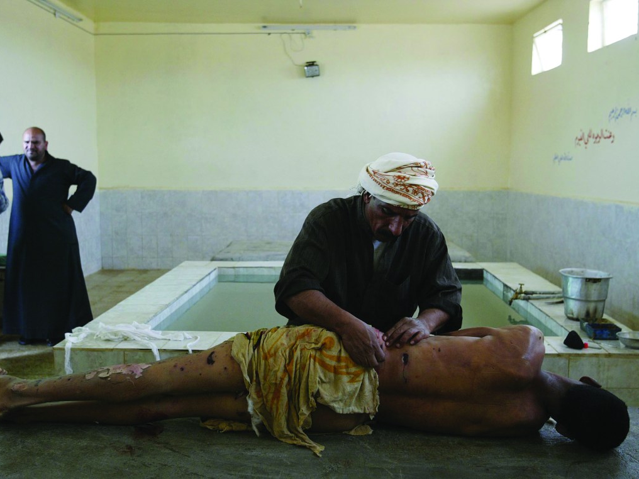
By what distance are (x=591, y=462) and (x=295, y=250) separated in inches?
46.9

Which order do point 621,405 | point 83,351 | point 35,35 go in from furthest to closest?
point 35,35
point 83,351
point 621,405

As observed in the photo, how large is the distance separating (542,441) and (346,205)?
1081 millimetres

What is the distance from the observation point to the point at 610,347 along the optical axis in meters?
2.96

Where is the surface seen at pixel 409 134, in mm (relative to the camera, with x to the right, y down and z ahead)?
(1161, -1356, 7636)

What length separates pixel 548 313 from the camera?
3.67 m

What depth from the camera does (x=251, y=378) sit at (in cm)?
201

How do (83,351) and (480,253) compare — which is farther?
(480,253)

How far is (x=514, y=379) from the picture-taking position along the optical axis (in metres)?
1.96

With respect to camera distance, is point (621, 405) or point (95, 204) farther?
point (95, 204)

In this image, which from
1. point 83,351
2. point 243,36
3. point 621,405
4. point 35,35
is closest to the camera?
point 621,405

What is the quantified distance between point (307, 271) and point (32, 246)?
297cm

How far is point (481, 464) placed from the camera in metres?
1.88

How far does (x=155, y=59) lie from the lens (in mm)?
7517

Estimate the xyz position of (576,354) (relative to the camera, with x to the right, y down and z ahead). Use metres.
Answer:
(1.23, 0.55, 2.86)

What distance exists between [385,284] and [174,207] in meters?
5.87

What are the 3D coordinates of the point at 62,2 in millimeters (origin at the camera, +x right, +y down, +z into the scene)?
(-2806, -2594, 6386)

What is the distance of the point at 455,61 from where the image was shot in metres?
7.56

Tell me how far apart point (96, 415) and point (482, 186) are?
6.46m

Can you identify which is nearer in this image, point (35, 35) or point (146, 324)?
point (146, 324)

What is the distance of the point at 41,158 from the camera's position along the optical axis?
14.0 ft

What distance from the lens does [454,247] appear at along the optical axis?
615cm

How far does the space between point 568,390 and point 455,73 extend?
6233mm
